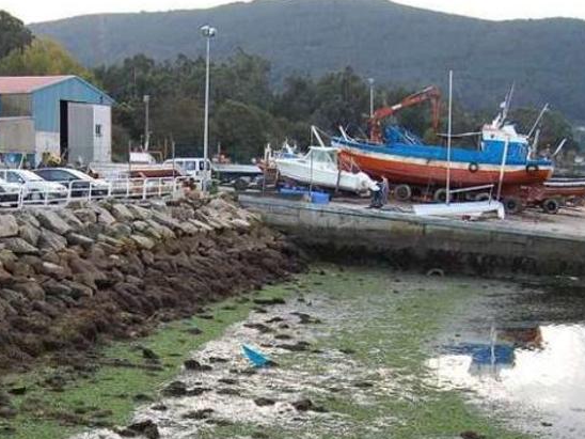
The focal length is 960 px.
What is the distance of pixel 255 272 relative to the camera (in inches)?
996

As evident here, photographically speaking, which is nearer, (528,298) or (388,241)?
(528,298)

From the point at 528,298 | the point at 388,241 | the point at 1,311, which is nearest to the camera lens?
the point at 1,311

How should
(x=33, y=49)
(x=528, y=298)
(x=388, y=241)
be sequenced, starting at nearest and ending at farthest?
(x=528, y=298) → (x=388, y=241) → (x=33, y=49)

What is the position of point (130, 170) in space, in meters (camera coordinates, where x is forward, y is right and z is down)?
(40.99, -6.91, -2.10)

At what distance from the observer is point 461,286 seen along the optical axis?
26.6m

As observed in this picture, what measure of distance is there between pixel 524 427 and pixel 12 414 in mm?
6429

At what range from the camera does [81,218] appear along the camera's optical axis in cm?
2260

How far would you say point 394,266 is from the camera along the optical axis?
3005cm

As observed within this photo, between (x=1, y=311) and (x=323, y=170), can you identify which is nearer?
(x=1, y=311)

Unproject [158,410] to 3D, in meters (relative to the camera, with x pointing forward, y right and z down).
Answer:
(12.17, -1.70, 2.43)

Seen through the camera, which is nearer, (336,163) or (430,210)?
(430,210)

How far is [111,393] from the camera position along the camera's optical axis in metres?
12.8

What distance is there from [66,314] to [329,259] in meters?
15.4

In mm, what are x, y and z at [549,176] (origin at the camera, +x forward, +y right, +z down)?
(37872, 10053, -1671)

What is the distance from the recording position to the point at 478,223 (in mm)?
29990

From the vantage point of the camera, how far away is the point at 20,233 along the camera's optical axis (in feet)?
62.6

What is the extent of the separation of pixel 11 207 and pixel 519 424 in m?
13.9

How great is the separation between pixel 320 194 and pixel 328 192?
11.4 feet

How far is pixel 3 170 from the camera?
29.5 m

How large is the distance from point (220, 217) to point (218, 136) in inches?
1858

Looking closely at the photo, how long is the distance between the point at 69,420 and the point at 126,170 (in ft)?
104

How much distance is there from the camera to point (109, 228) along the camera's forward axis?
22578 millimetres
